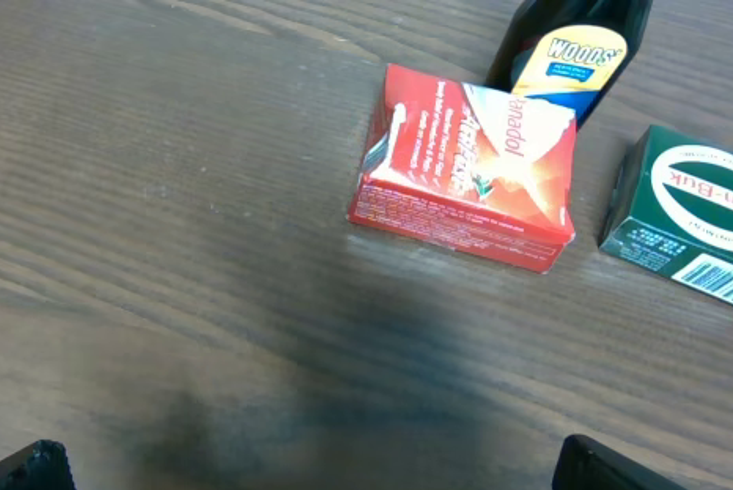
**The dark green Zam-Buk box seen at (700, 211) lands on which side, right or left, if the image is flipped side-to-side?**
left

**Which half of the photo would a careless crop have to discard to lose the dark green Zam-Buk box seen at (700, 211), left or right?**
right

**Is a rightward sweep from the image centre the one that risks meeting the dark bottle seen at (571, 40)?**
yes

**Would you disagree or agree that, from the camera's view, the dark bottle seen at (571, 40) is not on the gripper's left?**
agree

